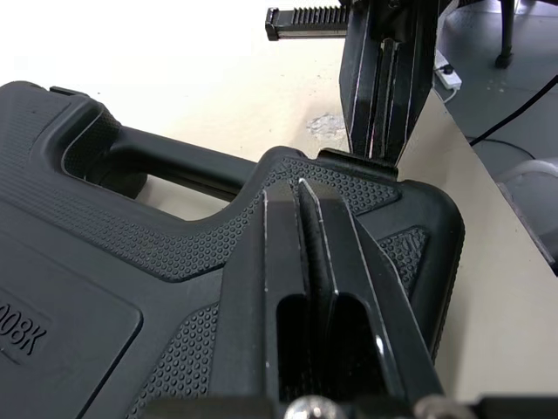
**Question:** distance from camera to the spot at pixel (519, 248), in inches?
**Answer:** 6.5

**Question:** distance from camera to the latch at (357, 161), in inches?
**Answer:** 5.0

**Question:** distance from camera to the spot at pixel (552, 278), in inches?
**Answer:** 6.1

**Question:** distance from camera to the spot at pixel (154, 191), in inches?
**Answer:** 8.3

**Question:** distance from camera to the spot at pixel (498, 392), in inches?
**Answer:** 5.3

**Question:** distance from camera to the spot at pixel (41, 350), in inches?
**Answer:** 3.7

